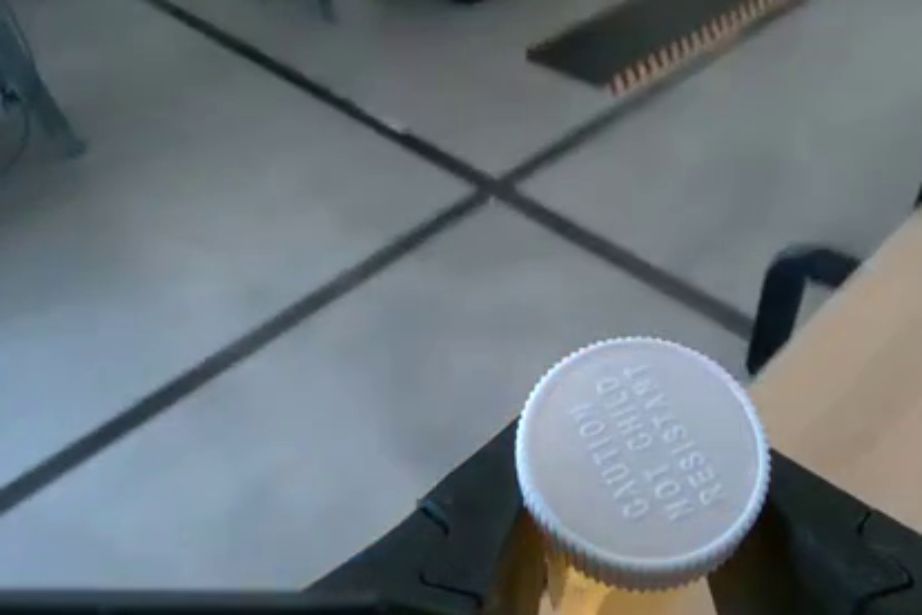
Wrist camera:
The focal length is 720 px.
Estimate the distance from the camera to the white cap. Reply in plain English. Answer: Maybe 3.1 inches.
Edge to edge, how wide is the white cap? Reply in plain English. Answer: About 1.1 inches across.
